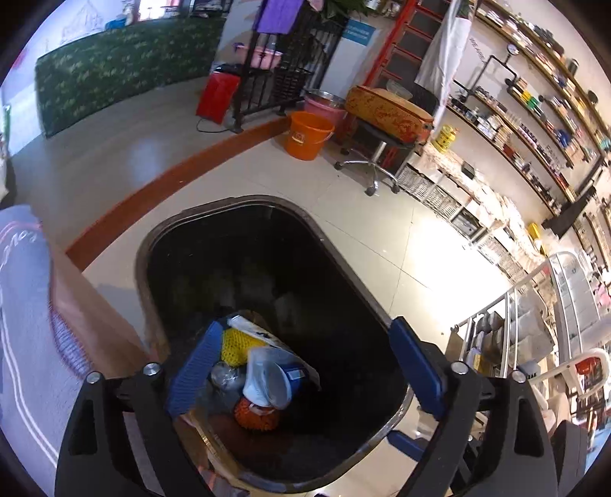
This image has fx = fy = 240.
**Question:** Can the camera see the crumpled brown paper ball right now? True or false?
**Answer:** False

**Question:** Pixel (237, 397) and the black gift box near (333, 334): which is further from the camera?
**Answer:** I'd need a view that shows the black gift box, and this one doesn't.

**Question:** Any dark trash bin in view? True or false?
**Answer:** True

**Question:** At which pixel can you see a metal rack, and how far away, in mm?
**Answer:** (497, 325), 675 millimetres

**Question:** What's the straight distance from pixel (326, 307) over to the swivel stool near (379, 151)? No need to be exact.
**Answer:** Approximately 1404 millimetres.

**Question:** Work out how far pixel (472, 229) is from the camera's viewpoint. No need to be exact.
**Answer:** It's roughly 1498 millimetres from the lens.

